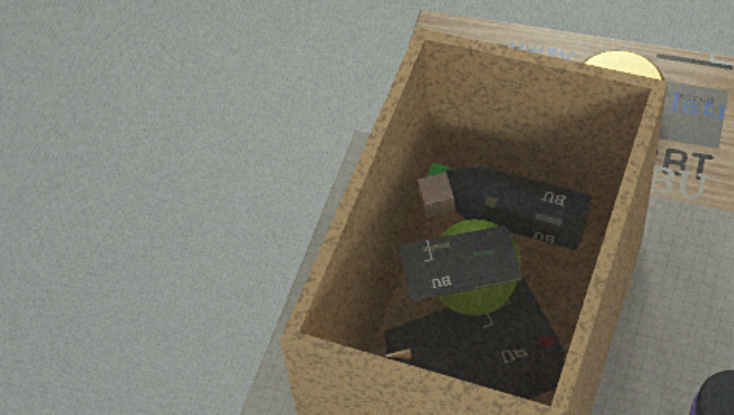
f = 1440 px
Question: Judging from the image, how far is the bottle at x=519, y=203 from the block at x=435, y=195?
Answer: 2.6 in

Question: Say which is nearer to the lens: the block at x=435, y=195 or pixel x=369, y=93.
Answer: the block at x=435, y=195

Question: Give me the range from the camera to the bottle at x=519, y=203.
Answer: 45.6 in

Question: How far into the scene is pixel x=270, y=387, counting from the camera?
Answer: 48.6 in

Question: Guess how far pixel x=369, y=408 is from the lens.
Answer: 41.2 in

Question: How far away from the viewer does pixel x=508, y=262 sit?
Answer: 44.0 in

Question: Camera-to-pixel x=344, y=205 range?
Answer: 42.1 in

